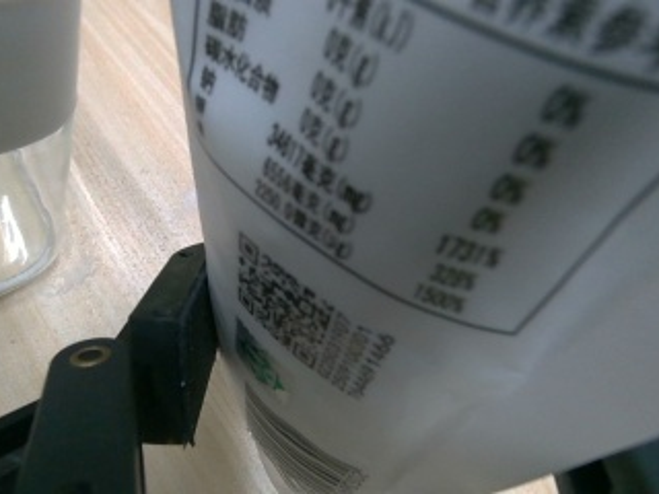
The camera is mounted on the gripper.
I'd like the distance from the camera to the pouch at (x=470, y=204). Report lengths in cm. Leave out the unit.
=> 3.9
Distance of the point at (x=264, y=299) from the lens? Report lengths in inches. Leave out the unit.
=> 2.4
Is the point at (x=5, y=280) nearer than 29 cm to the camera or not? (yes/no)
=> Yes
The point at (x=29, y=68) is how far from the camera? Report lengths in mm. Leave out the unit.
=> 77
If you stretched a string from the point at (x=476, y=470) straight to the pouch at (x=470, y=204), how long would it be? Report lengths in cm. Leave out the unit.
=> 4.5
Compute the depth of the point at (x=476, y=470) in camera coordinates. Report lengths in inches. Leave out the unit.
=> 2.6
